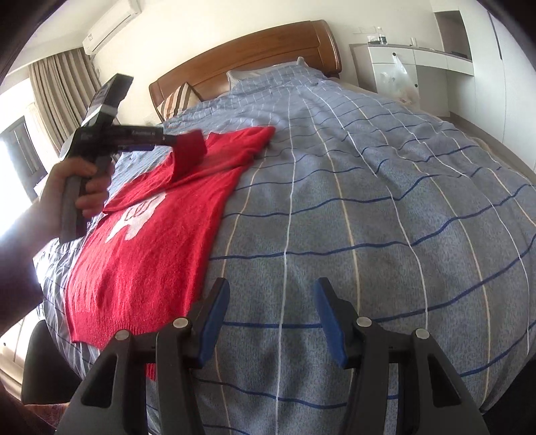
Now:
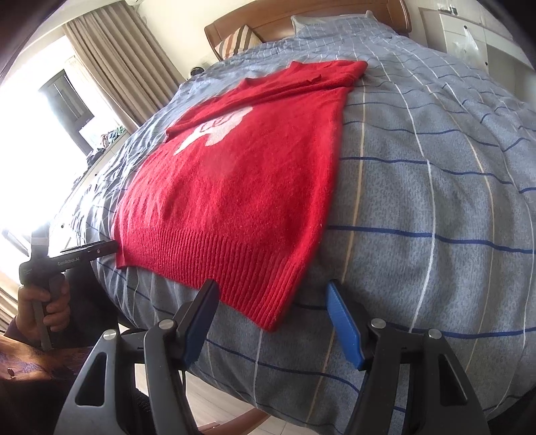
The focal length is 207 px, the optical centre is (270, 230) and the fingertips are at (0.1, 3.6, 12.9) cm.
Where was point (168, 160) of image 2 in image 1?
[101, 248]
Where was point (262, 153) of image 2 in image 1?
[159, 253]
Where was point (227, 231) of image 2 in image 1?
[136, 323]
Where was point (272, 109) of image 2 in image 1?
[177, 201]
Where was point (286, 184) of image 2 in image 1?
[169, 286]
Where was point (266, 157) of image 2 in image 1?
[160, 258]
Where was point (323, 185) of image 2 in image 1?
[190, 289]
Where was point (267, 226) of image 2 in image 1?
[159, 321]
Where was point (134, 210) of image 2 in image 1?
[78, 294]
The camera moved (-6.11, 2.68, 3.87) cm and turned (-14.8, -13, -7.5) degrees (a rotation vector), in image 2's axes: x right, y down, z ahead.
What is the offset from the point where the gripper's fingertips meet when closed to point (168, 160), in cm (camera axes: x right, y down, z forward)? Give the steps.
In image 1: (101, 248)
Lens distortion: too large to triangulate
Depth by eye ≈ 26.5 cm
Right of the camera ≈ -15.1 cm
Down from the camera ≈ -10.2 cm
From the fingertips = (right, down, depth) - fingertips = (-15.1, -10.2, 26.5) - (0.1, 3.6, 12.9) = (-15.2, -13.8, 13.6) cm
If I closed now, would that point be between the fingertips? no
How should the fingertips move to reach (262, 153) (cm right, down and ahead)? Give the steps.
In image 1: (159, 253)
Lens distortion: too large to triangulate
Depth by eye ≈ 16.9 cm
Right of the camera ≈ -0.7 cm
Down from the camera ≈ -6.6 cm
From the fingertips = (right, down, depth) - fingertips = (-0.7, -6.6, 16.9) - (0.1, 3.6, 12.9) = (-0.8, -10.2, 4.0) cm
If I closed now, would that point be between the fingertips? no
